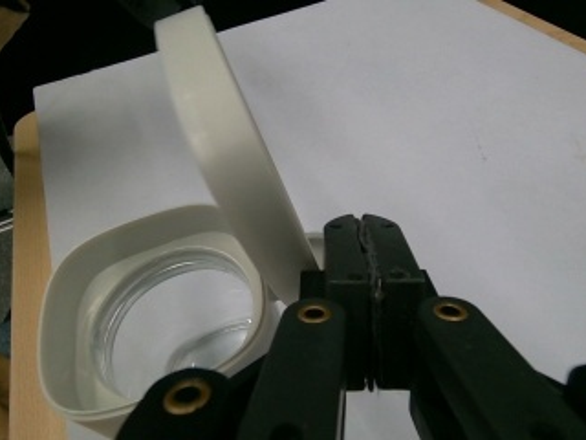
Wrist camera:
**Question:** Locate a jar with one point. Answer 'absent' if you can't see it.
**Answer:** column 61, row 303

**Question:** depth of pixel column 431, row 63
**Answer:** 0.382m

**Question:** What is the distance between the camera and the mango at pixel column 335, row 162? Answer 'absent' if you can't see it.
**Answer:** absent

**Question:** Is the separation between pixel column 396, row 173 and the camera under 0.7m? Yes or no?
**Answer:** Yes

